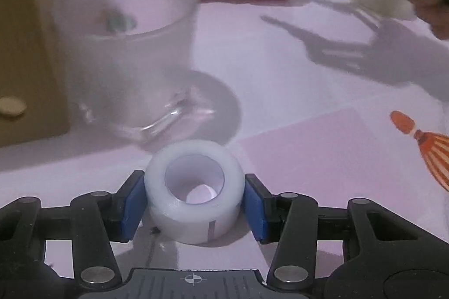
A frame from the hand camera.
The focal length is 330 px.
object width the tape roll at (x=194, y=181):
4.1 cm
